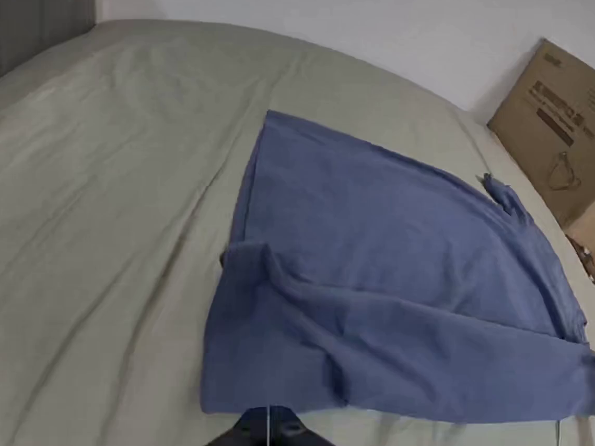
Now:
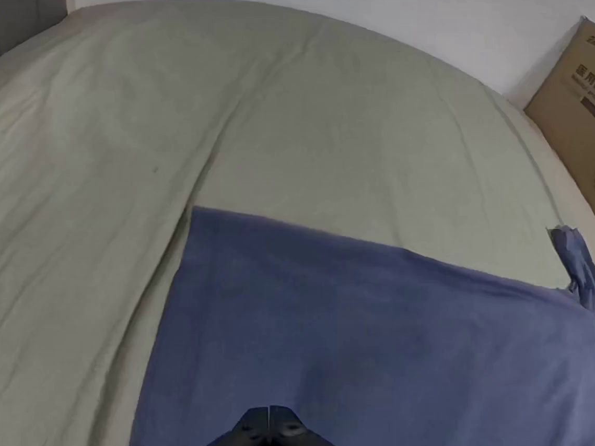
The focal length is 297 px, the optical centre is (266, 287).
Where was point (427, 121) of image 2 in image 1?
[388, 121]
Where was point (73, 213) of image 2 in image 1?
[157, 143]
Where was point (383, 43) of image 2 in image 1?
[363, 66]
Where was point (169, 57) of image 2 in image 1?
[202, 65]
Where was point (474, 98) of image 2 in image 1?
[436, 110]
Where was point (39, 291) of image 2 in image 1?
[138, 176]
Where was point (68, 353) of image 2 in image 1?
[161, 205]
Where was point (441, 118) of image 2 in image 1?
[401, 120]
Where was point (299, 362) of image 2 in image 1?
[301, 221]
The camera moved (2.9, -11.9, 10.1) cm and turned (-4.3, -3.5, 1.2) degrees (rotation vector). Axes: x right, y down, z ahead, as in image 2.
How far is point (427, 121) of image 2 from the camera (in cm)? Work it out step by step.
Match in image 1: (388, 121)
Lens distortion: too large to triangulate
Depth ≈ 31.7 cm
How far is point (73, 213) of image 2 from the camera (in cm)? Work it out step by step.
Match in image 1: (157, 143)
Lens distortion: too large to triangulate
Depth ≈ 16.8 cm
